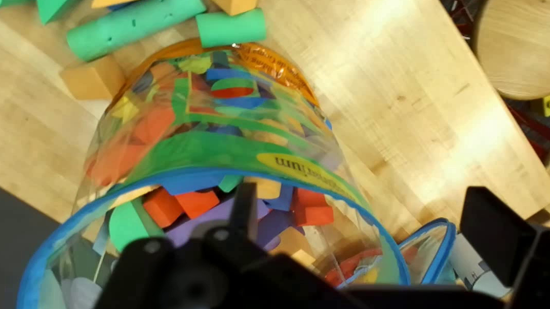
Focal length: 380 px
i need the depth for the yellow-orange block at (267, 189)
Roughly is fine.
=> ~37 centimetres
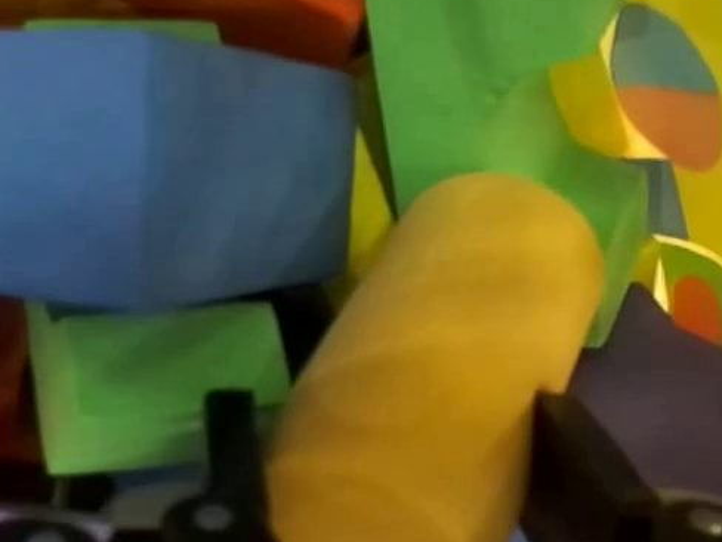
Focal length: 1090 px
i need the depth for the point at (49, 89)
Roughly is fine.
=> ~15 centimetres
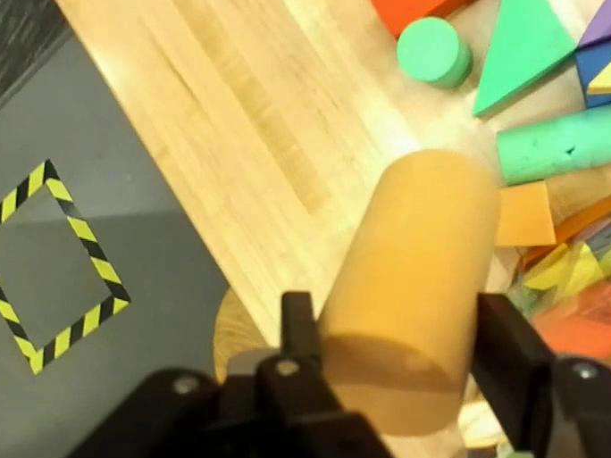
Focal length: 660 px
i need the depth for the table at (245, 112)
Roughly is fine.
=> ~56 centimetres
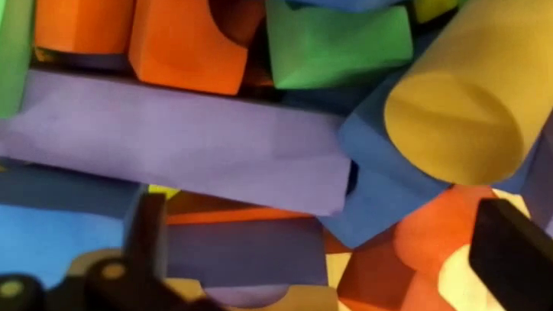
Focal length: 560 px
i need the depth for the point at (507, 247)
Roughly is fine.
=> ~15 centimetres
